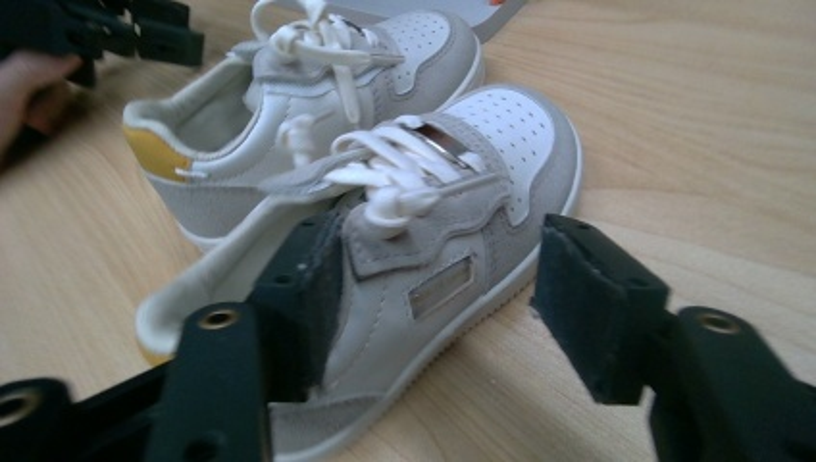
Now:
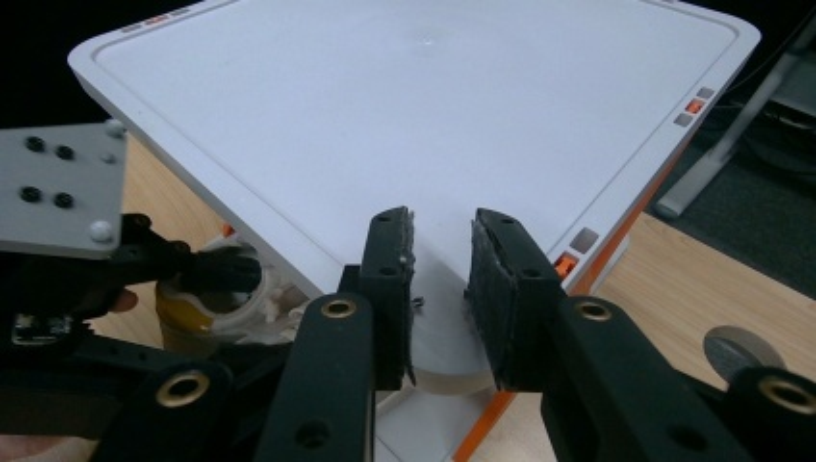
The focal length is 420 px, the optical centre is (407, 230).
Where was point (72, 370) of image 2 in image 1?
out of view
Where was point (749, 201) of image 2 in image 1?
out of view
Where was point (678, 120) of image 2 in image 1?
out of view
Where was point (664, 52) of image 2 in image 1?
out of view
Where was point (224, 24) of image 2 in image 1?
out of view
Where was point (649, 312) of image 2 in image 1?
out of view
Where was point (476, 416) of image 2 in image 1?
out of view
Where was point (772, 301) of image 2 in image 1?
out of view
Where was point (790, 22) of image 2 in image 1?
out of view
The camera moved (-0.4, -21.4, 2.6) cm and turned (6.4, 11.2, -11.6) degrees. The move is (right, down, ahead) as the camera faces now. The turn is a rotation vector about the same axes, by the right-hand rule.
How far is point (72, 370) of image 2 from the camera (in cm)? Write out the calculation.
Match in image 1: out of view, so can't triangulate
Depth by eye ~ 14.5 cm
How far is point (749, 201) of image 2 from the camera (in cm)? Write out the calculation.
Match in image 1: out of view, so can't triangulate
Depth by eye ~ 128.1 cm
